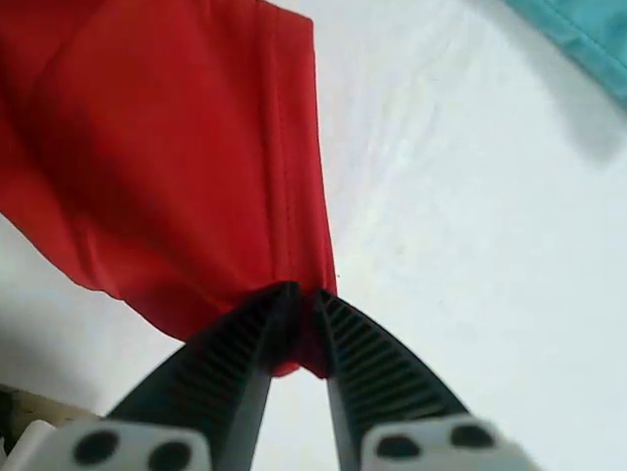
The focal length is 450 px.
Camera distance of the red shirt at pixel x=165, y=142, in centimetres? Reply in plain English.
The red shirt at pixel x=165, y=142 is at a depth of 16 cm.
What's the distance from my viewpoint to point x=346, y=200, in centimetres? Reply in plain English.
In this image, the depth of point x=346, y=200 is roughly 21 cm.
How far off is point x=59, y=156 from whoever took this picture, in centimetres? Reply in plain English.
The range from the camera to point x=59, y=156 is 16 cm.
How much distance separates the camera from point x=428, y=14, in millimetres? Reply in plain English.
In camera coordinates, point x=428, y=14 has a depth of 190 mm.
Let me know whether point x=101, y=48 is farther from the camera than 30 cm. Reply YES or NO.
NO.
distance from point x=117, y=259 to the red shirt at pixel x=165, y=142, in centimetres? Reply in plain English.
The 3D distance between point x=117, y=259 and the red shirt at pixel x=165, y=142 comes to 4 cm.
